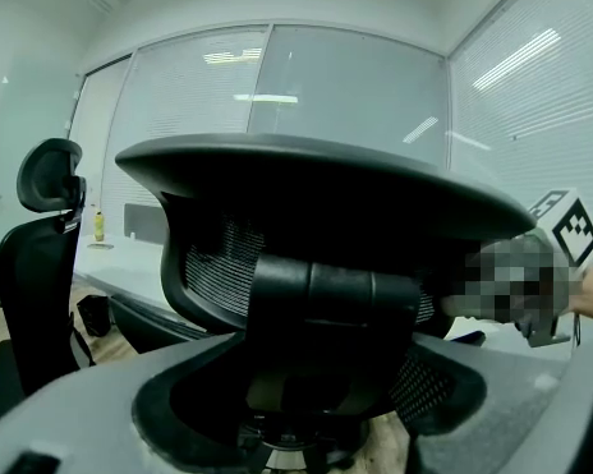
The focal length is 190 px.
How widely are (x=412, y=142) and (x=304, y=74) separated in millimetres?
798

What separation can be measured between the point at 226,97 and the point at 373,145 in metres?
0.974

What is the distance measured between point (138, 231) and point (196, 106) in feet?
3.071

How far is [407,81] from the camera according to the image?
95.6 centimetres

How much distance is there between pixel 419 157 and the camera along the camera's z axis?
1007 millimetres

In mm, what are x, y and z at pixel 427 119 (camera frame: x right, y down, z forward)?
(826, -774, 974)

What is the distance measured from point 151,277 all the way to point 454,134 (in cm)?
183.6

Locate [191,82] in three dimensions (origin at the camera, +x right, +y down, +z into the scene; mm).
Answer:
(-763, -1082, 1081)

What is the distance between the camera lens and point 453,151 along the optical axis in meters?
0.945

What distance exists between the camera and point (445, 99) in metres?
0.939

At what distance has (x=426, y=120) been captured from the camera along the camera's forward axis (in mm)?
976

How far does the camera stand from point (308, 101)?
103.5 centimetres

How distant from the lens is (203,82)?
1074 mm

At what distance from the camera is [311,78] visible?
101.7cm

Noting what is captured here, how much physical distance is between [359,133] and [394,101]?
342mm

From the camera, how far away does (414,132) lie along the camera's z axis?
99.3 cm

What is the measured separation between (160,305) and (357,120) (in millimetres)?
1303

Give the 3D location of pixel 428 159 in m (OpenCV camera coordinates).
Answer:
(0.816, -0.499, 1.001)
